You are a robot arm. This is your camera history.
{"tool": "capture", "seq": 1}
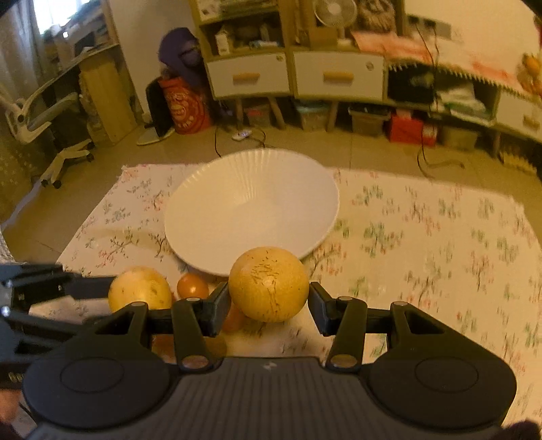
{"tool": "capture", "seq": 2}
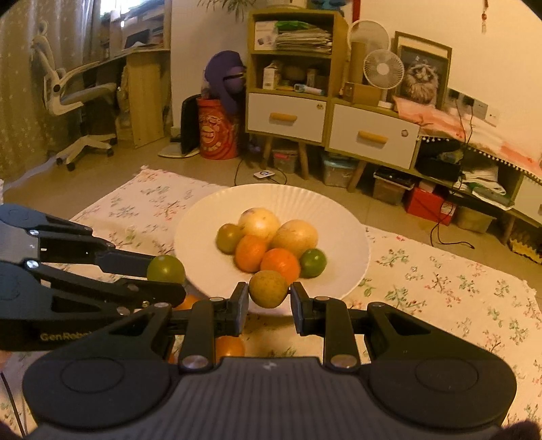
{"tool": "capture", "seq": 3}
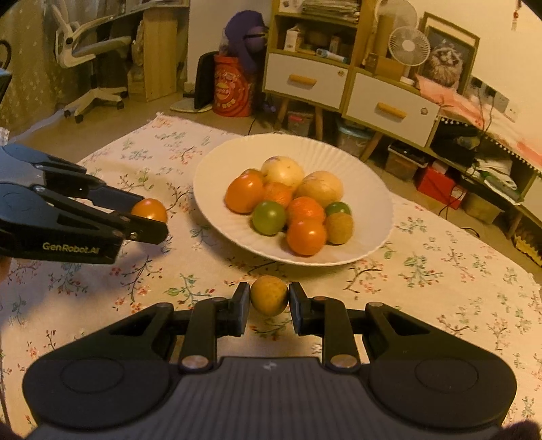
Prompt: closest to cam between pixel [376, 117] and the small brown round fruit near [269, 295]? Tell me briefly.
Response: Should be the small brown round fruit near [269, 295].

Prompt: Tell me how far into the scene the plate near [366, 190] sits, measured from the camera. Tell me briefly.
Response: Close to 276 mm.

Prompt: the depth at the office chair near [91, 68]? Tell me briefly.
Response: Roughly 1169 mm from the viewpoint.

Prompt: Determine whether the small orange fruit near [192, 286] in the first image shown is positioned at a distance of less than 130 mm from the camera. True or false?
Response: False

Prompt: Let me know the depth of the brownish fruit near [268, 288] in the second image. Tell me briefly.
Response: 142 mm.

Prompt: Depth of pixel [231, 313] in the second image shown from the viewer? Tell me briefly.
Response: Roughly 105 mm.

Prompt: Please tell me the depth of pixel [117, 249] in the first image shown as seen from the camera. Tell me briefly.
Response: 325 mm or so.

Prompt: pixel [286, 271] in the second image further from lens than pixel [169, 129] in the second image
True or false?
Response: False

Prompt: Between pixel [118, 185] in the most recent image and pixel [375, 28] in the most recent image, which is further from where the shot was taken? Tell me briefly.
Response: Farther: pixel [375, 28] in the most recent image

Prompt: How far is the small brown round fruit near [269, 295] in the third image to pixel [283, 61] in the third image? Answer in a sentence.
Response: They're about 1098 mm apart.

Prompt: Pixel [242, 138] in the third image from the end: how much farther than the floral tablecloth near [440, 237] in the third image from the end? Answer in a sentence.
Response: Pixel [242, 138] in the third image from the end sits 882 mm further back.

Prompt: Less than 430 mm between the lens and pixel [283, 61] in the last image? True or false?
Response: False

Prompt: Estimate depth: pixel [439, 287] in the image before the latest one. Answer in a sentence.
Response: It's about 258 mm away.

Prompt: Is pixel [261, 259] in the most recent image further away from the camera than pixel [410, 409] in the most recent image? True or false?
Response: True

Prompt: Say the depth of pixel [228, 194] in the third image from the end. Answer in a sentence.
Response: The camera is 349 mm from pixel [228, 194] in the third image from the end.

